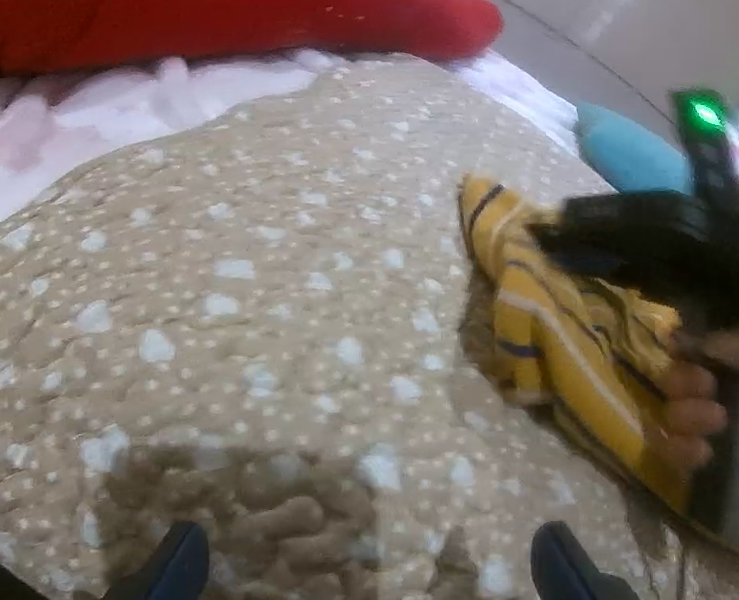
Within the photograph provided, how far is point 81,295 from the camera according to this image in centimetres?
15.4

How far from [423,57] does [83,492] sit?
78.9cm

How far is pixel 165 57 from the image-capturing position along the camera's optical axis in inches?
12.84

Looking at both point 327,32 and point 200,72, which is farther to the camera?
point 327,32

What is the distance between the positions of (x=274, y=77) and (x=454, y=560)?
39.8 cm

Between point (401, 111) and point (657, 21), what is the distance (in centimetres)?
204.0

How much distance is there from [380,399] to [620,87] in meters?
2.285

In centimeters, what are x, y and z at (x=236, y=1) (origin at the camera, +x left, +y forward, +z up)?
(10.6, 33.5, 25.1)

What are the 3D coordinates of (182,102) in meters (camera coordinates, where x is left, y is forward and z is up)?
(0.127, 0.302, 0.143)

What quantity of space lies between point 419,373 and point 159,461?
11.2 centimetres

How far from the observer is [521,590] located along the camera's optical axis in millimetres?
152

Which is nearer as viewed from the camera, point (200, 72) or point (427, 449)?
point (427, 449)

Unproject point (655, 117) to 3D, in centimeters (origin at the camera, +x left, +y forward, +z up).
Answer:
(-130.8, 188.1, 92.1)

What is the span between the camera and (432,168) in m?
0.389

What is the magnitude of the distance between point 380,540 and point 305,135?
27.0cm

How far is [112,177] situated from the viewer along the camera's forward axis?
0.679ft

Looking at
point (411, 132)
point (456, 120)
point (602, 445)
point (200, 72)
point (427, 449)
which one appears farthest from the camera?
point (456, 120)

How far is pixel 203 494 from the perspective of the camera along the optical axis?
5.43 inches

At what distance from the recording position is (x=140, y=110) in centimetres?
28.7

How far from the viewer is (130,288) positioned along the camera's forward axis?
16.5 centimetres

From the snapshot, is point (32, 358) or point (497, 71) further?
point (497, 71)

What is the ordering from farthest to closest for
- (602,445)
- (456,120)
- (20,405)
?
(456,120)
(602,445)
(20,405)

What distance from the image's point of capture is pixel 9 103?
0.227 metres
